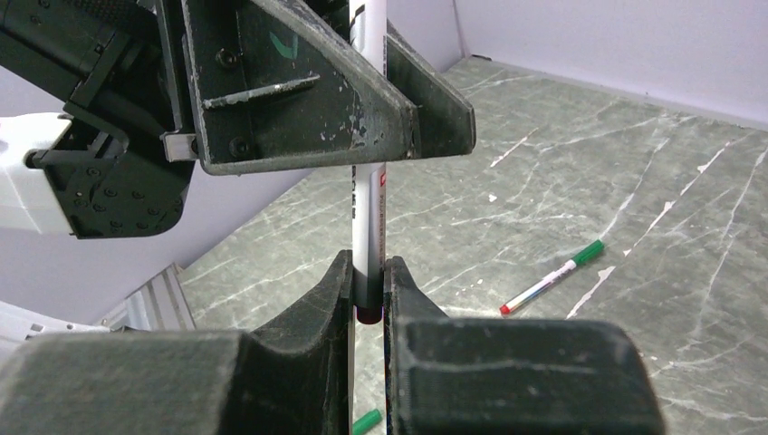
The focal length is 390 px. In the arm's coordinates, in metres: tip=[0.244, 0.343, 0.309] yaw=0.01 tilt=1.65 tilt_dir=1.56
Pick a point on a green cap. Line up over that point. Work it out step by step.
Green cap: at (593, 249)
Spot straight below the gripper: (375, 265)
Error right in the image ~ 0.151 m
Error up in the image ~ 0.194 m
Image right, in the arm's axes = (cos(yaw), sin(yaw)) = (cos(0.01), sin(0.01)) = (1.000, 0.010)
Image up, in the arm's axes = (-sin(yaw), cos(yaw)) = (-0.010, 1.000)
Move = error right * image right + error up * image up = 0.151 * (1.000, 0.010) + 0.194 * (-0.010, 1.000) = (0.149, 0.196) m
New position = tip + move = (0.244, 0.343) + (0.149, 0.196) = (0.393, 0.539) m
Length of the move = sqrt(0.149**2 + 0.196**2) = 0.246 m
Lined up already (within 0.02 m)? 0.246 >= 0.02, so no
